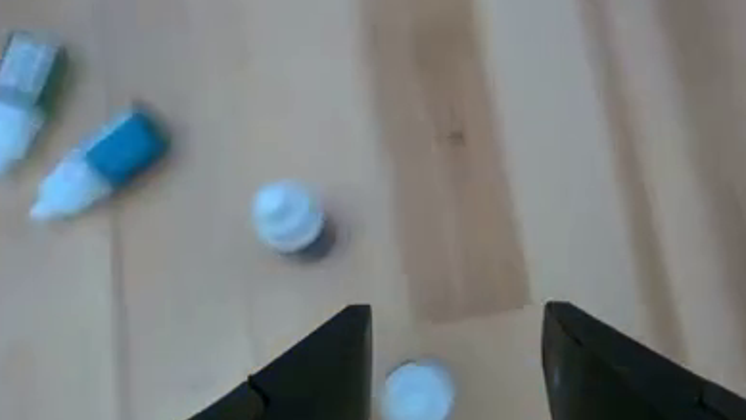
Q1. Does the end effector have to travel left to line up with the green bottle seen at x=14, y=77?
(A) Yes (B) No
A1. (A)

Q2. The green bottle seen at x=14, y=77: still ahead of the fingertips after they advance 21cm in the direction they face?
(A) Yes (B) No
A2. (B)

